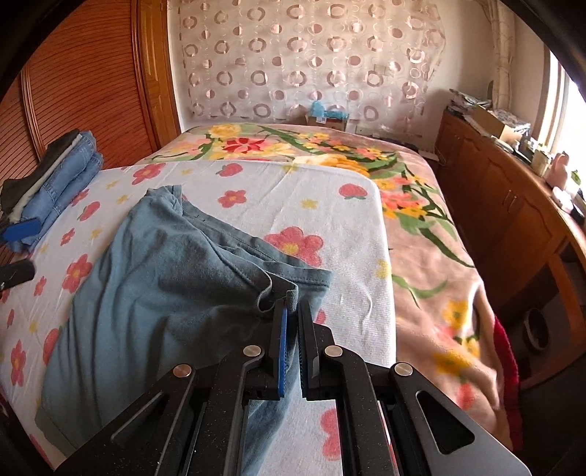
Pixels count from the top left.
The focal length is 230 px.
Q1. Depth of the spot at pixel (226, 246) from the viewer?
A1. about 7.5 inches

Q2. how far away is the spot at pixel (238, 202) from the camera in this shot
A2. about 9.6 inches

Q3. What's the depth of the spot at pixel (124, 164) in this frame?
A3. about 36.1 inches

